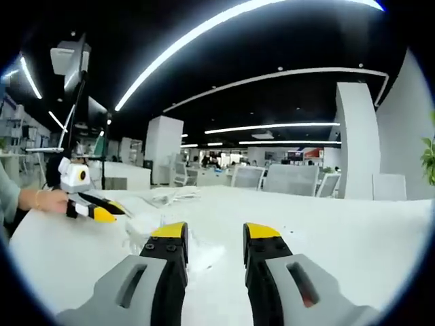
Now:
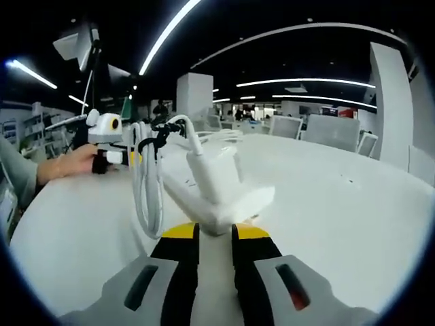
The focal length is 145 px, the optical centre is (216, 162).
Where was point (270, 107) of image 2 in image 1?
[237, 153]
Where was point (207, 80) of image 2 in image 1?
[178, 125]
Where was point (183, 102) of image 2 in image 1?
[153, 144]
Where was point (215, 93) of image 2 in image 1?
[184, 138]
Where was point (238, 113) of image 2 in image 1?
[205, 159]
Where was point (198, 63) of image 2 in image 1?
[171, 107]
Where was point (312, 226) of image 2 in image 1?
[242, 274]
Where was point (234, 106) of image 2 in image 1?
[201, 152]
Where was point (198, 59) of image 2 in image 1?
[172, 103]
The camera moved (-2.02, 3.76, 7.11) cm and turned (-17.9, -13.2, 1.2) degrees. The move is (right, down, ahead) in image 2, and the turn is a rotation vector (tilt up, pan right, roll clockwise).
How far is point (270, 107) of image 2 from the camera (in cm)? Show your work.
Match in image 1: (237, 153)
Lens distortion: too large to triangulate
Depth ≈ 454.0 cm
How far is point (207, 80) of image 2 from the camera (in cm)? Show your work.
Match in image 1: (178, 125)
Lens distortion: too large to triangulate
Depth ≈ 452.3 cm
